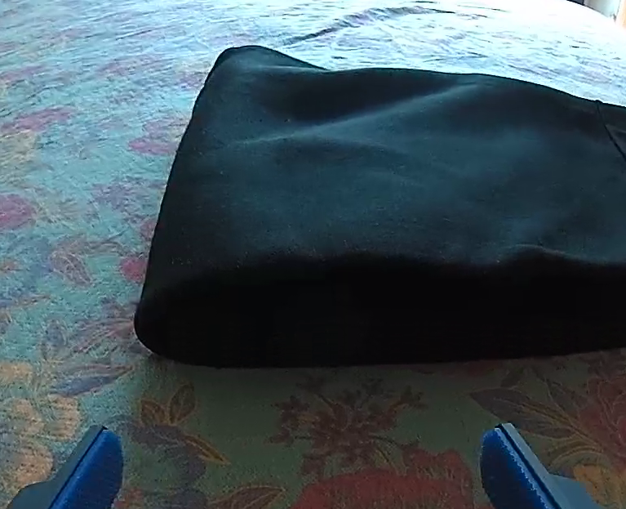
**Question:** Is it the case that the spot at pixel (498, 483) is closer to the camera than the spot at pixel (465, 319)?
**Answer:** yes

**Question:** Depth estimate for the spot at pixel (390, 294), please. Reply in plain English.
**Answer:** Its depth is about 15.9 cm.

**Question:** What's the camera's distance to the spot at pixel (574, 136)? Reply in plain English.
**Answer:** Roughly 26.1 cm from the viewpoint.

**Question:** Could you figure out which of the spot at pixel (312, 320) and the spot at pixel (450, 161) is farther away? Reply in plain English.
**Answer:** My answer is the spot at pixel (450, 161).

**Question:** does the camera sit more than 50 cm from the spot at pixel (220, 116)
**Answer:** no

